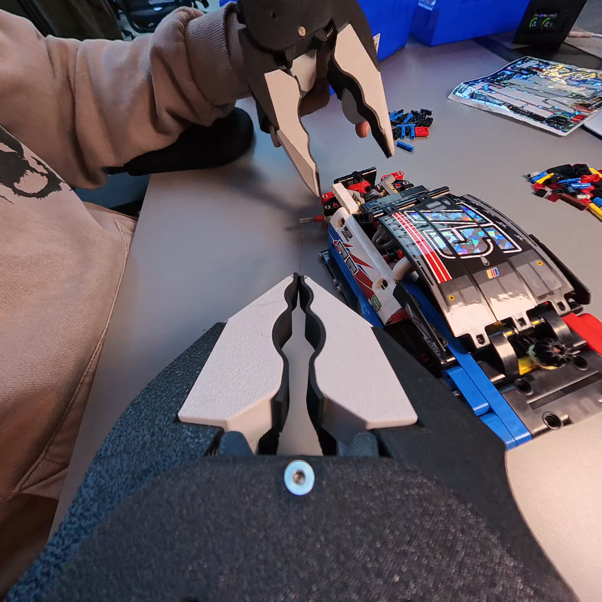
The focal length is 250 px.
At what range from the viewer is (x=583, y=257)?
0.210 m

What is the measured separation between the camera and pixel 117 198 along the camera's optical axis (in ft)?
1.398

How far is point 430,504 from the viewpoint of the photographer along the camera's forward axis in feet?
0.151

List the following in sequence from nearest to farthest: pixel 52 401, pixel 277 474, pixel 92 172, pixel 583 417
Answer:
pixel 277 474 → pixel 583 417 → pixel 52 401 → pixel 92 172

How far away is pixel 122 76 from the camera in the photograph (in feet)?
0.926

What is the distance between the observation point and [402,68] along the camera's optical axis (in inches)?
17.34

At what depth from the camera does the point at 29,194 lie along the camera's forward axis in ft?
0.745

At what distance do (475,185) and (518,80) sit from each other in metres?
0.272

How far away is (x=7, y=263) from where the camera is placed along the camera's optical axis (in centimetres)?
18.5

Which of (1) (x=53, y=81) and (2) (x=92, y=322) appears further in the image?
(1) (x=53, y=81)

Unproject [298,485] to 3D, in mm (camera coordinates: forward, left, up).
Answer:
(54, 1, -39)

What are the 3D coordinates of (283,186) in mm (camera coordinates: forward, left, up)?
(300, 21, 136)

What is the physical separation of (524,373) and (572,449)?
0.222 feet

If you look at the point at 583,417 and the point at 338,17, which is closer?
the point at 583,417

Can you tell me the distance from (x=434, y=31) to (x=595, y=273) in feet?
1.746

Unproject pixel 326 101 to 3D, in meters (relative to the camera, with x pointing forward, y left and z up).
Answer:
(0.266, -0.027, 0.210)

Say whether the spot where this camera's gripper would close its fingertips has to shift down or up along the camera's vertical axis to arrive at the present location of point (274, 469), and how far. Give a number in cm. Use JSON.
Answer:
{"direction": "down", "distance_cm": 4.8}

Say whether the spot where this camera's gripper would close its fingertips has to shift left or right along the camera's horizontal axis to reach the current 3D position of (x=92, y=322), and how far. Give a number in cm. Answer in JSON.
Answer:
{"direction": "left", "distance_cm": 16.9}

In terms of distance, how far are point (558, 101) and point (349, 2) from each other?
322 mm

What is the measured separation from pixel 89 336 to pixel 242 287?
0.409 feet

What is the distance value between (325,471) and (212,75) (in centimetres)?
35.5

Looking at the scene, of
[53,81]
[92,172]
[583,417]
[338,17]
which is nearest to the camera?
[583,417]

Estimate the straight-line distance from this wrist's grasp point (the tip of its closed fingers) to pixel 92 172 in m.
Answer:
0.362

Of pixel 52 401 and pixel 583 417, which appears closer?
pixel 583 417

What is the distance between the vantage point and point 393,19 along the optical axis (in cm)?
42.1

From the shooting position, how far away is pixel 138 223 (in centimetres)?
28.9

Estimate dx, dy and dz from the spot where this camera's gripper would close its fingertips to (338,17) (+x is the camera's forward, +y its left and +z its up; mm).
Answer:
(47, -30, 210)
